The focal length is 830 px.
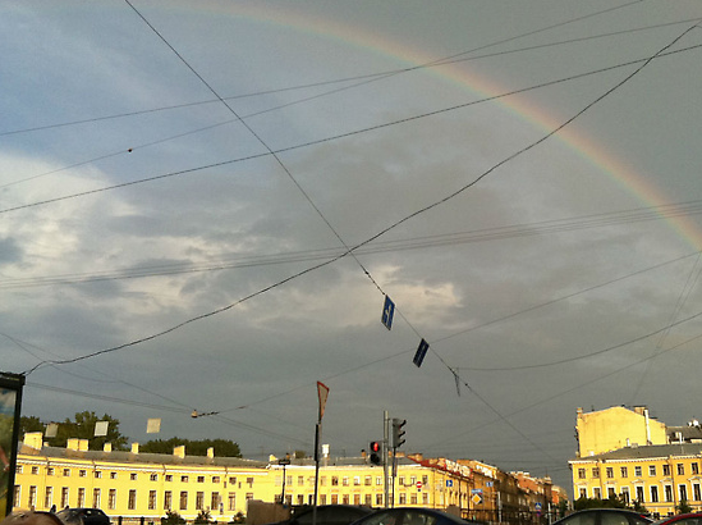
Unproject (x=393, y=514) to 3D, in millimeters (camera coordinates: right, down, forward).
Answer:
(967, 5744, 18767)

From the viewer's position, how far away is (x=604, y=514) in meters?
20.0

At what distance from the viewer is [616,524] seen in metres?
19.8

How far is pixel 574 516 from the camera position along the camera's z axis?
2013cm

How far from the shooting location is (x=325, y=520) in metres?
23.6

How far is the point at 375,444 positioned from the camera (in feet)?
93.8

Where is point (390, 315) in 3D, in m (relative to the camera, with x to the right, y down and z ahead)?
(1.32, 1.76, 27.38)

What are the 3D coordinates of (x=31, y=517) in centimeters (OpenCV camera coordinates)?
(-108, 87, 285)

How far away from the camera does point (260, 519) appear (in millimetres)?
37245

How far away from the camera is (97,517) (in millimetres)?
44877

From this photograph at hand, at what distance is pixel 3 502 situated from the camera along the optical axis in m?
13.7

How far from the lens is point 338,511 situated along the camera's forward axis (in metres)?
23.6
